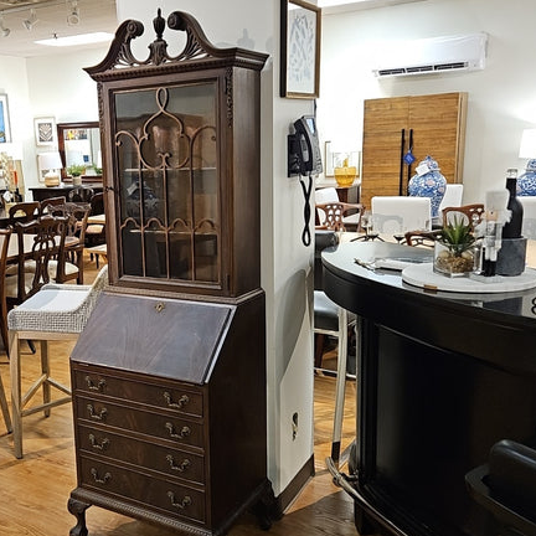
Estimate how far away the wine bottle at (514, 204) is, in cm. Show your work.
Edge pixels: (515, 169), (512, 239)
Actual span ≈ 20.6 cm
Apparent span = √((515 − 512)² + (239 − 169)²) = 70 px
Focal length ≈ 640 px
Distance from the camera = focal length × actual span / apparent span = 640 × 20.6 / 70 = 188.3 cm
